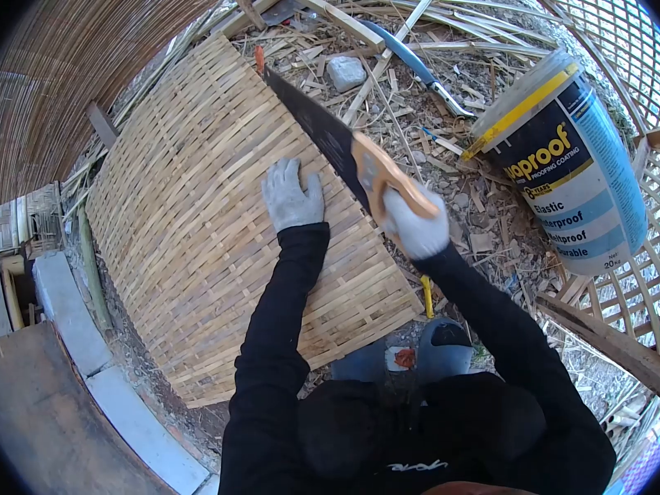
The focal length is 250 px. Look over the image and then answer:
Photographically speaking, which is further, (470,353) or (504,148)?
(470,353)

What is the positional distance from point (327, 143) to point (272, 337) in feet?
1.140

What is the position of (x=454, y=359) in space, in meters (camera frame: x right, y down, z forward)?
(0.279, 0.254, 0.480)

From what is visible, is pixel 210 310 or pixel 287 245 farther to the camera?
pixel 210 310

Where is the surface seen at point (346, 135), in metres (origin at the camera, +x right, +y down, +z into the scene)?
(0.026, -0.181, 0.383)

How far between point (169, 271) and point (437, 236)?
0.694 meters

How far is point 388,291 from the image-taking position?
1.600 feet

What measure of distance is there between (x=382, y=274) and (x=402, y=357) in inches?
8.91

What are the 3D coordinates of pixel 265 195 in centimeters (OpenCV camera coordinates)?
(-13.0, -10.4, 49.3)

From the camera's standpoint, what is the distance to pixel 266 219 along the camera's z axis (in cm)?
52.8

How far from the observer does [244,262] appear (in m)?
0.550

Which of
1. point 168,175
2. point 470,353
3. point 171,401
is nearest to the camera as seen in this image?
point 470,353

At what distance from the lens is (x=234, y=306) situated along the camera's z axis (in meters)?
0.570

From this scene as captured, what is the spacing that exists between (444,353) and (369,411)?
0.691 ft

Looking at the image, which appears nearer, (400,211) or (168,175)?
(400,211)

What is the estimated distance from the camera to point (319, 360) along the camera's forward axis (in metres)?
0.537

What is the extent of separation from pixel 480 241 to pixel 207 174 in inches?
25.78

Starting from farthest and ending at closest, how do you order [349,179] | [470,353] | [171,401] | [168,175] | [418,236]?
[171,401] → [168,175] → [470,353] → [349,179] → [418,236]

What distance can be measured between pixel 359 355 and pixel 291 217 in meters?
0.332

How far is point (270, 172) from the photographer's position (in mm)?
487

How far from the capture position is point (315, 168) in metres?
0.489

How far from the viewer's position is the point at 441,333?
0.510 meters

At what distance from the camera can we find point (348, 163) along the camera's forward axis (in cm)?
41.5
